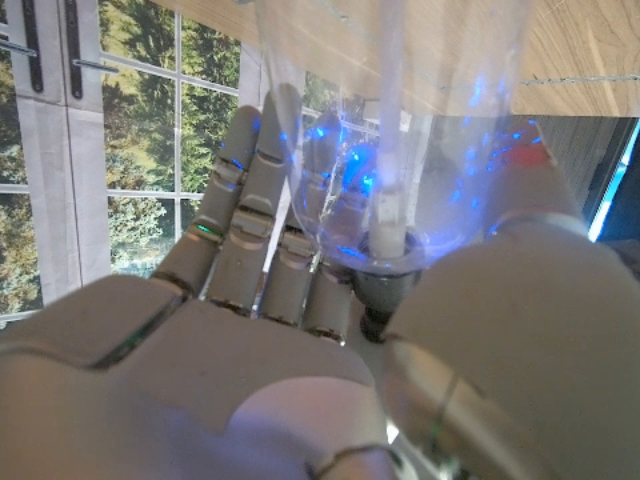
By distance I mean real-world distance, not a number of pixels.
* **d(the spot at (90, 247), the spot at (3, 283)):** 12 centimeters
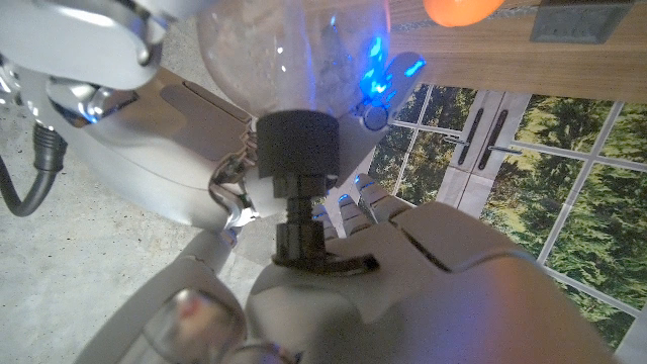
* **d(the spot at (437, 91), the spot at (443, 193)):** 25 centimeters
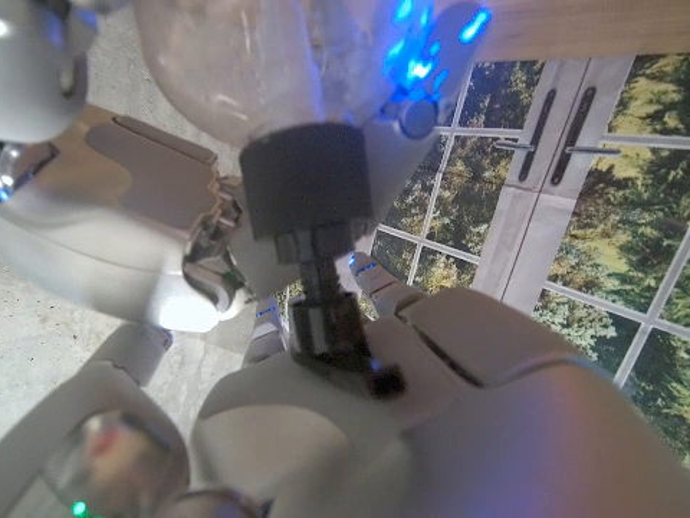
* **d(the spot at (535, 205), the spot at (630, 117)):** 14 centimeters
